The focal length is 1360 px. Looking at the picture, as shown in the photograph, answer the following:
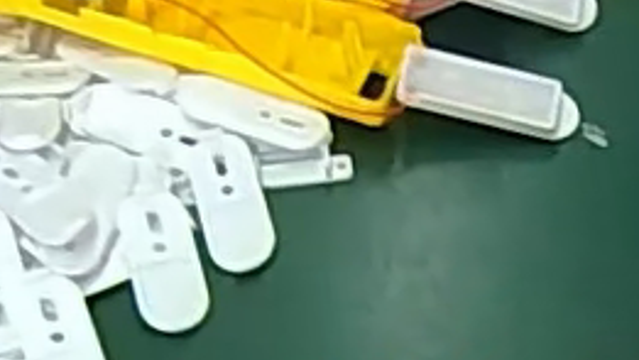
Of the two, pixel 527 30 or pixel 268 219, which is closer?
pixel 268 219

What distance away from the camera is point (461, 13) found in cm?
45.9

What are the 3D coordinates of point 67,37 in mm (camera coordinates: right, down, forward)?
(-81, -46, 454)

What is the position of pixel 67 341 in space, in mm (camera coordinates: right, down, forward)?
(-69, 45, 383)

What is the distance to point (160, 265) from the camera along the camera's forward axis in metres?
0.400

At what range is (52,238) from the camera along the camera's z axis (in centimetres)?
39.7

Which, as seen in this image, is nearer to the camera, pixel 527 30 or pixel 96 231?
pixel 96 231

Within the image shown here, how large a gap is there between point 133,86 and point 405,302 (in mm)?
112

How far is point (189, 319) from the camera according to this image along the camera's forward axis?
1.281 ft

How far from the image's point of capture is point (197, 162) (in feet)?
1.391

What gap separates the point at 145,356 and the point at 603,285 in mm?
135

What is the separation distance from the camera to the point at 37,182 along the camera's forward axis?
41.3 centimetres

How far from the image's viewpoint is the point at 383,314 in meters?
0.396

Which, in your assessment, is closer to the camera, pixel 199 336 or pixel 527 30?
pixel 199 336

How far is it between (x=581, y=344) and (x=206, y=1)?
0.568 ft

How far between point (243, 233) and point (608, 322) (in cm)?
11.1

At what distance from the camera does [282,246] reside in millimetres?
408

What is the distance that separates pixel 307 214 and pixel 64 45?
3.98 inches

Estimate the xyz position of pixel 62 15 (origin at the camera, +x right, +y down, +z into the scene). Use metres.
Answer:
(-0.081, -0.052, 0.447)

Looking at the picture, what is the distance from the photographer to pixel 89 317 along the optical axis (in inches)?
15.37

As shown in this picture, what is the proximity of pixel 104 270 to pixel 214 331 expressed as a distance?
0.122 ft
